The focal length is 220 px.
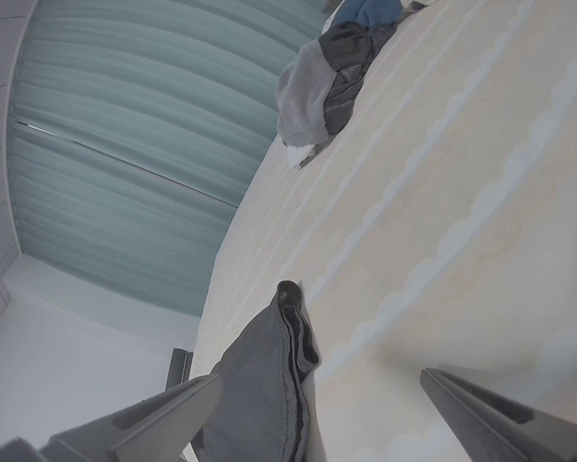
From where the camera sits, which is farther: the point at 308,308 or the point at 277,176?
the point at 277,176

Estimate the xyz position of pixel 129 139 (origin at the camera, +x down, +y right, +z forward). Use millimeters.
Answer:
(-710, -1190, 1424)

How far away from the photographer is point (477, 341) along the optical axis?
65 mm

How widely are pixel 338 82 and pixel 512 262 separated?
0.382 metres

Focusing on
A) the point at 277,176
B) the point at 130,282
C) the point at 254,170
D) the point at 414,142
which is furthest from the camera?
the point at 130,282

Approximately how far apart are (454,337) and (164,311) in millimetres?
2916

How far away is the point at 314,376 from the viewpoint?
15.0cm

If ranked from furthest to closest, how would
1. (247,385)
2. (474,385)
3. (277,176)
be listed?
(277,176) → (247,385) → (474,385)

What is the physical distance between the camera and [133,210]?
5.628ft

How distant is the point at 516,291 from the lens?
0.059 metres

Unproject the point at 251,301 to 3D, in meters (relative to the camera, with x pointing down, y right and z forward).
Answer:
(0.126, -0.070, 0.386)

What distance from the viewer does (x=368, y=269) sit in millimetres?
153

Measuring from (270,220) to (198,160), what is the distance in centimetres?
137.5

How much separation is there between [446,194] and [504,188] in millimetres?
37

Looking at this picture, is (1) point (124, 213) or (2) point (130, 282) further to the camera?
(2) point (130, 282)

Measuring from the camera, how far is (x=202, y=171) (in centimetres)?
163.0

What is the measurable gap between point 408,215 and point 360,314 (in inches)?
3.04

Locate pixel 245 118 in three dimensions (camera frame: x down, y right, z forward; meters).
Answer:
(-0.780, -0.304, 1.457)

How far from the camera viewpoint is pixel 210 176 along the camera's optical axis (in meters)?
1.653

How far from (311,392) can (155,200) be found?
1.955 meters

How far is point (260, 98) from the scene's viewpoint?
139.4 centimetres

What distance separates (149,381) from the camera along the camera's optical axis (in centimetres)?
190.1

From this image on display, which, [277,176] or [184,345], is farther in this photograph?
[184,345]
